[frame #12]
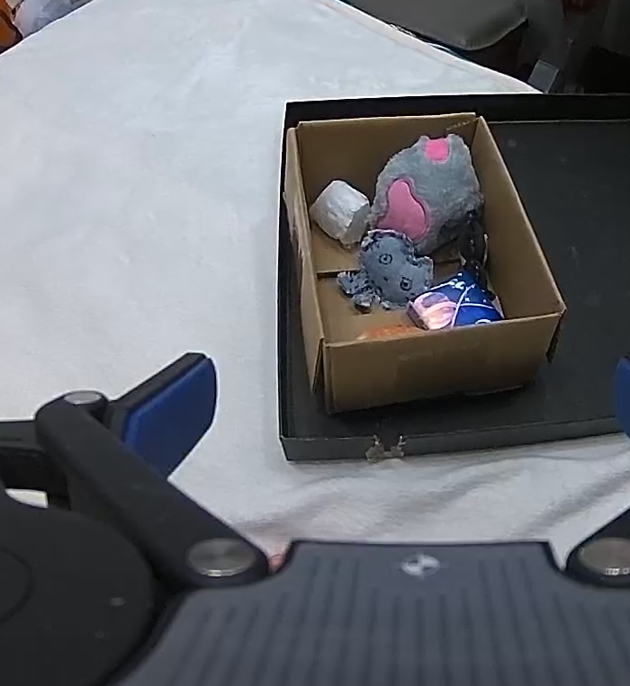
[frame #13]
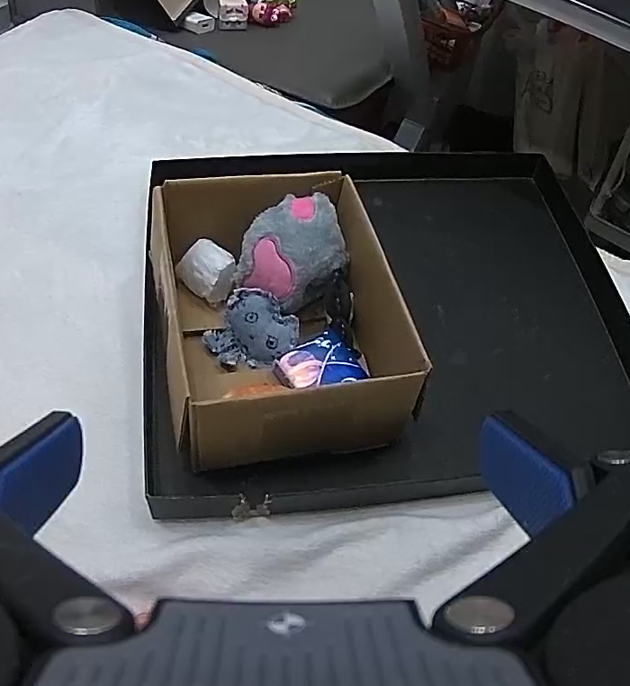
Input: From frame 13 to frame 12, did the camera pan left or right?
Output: left
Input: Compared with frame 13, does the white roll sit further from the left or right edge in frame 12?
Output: left
